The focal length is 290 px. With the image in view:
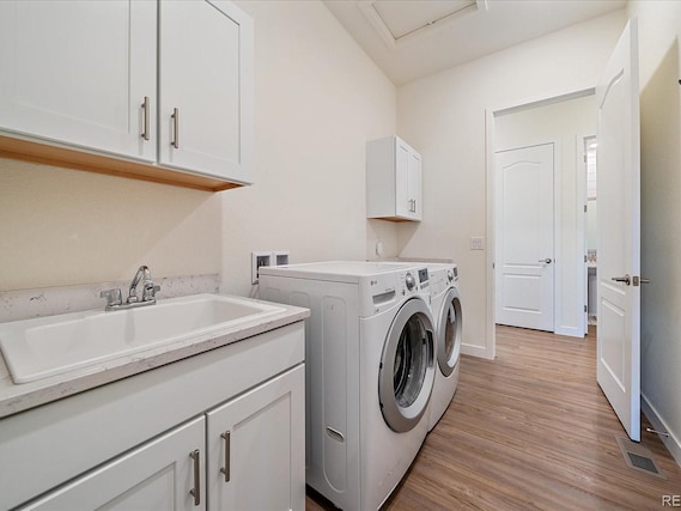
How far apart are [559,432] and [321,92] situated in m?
2.59

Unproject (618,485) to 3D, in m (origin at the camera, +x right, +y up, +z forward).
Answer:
(1.22, -1.01, 1.20)

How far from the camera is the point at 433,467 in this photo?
4.48ft

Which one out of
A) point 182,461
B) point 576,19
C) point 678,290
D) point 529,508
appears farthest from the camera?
point 576,19

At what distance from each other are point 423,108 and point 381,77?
20.3 inches

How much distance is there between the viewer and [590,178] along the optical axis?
3.62 metres

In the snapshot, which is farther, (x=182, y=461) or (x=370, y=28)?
(x=370, y=28)

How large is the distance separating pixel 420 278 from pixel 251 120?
41.1 inches

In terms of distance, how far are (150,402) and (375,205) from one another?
6.97 feet

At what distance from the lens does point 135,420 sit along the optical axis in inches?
25.2

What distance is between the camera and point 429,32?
2251mm

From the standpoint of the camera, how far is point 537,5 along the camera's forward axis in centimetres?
197

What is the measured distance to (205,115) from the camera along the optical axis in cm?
109

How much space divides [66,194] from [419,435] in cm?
175

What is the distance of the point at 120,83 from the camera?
0.89 m

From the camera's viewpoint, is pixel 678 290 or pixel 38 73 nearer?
pixel 38 73

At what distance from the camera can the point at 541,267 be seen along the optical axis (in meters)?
3.34

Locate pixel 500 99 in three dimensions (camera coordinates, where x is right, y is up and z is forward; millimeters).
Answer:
(1419, 1367, 2472)

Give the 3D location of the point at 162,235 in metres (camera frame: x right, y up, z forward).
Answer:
(-0.74, 0.08, 1.26)

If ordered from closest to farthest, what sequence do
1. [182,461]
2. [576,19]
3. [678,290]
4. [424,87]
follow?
[182,461] → [678,290] → [576,19] → [424,87]

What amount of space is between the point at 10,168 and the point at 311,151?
139cm

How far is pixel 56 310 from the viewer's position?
3.24 feet

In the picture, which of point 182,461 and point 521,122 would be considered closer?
point 182,461
